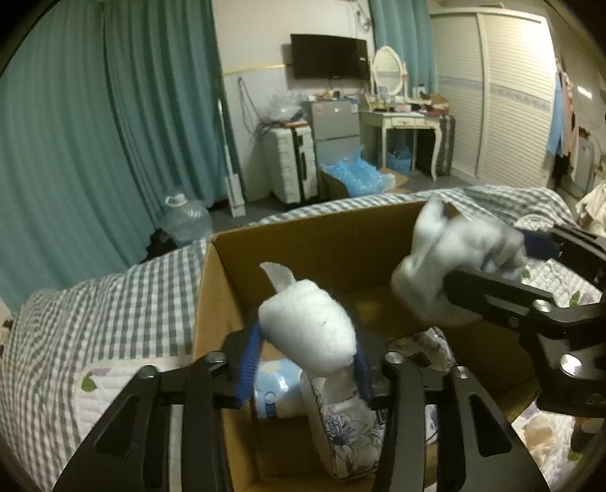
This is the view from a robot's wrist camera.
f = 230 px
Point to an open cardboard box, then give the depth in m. (303, 242), 0.19 metres
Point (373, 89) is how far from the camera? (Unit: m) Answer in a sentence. I'd say 1.59 metres.
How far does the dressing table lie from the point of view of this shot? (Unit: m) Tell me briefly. 1.52 metres from the camera.
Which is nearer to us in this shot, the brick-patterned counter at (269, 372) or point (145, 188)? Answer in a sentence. This image doesn't seem to have a brick-patterned counter in it.
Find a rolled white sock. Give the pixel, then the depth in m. (307, 326), 0.09 metres
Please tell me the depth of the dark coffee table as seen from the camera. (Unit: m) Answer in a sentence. No dark coffee table in view, so I can't say.
